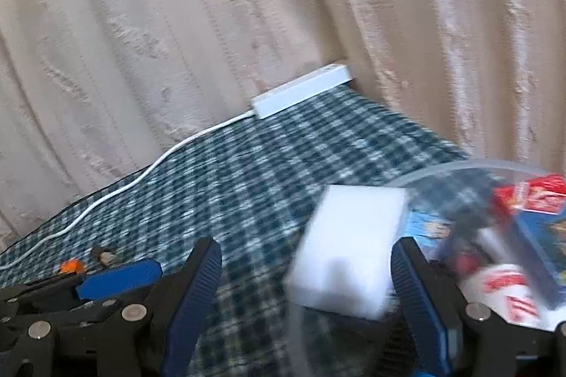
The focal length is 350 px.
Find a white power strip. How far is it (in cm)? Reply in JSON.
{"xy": [335, 74], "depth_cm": 58.1}
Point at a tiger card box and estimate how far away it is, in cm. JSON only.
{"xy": [563, 244], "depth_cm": 14.8}
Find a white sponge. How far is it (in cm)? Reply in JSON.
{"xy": [341, 262], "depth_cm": 19.6}
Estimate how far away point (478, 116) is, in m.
0.746
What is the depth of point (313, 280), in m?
0.192
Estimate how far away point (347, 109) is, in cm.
49.8
